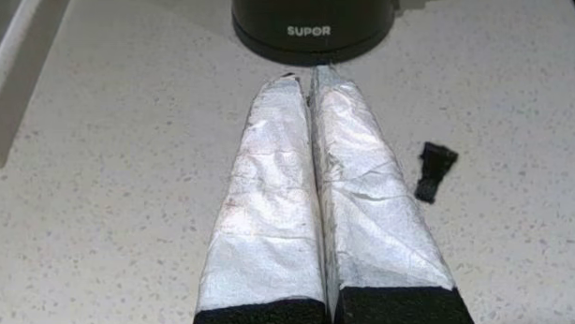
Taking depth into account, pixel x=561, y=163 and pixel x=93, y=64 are 376 mm apart.
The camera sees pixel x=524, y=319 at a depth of 362 mm.
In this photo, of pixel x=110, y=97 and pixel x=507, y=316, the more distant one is pixel x=110, y=97.
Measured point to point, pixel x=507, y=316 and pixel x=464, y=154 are 120 mm apart.
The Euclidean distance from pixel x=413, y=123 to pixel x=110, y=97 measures 241 mm.
